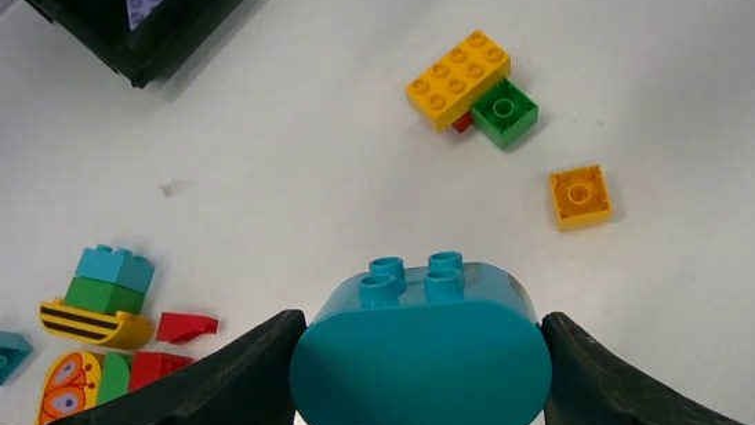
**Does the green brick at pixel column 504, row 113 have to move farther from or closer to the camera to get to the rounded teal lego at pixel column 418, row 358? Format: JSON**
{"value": "closer"}

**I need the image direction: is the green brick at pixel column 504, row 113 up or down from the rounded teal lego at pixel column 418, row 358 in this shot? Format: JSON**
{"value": "up"}

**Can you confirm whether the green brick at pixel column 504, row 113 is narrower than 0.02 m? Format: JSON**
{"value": false}

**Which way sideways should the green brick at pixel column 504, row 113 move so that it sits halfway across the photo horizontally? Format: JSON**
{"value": "left"}

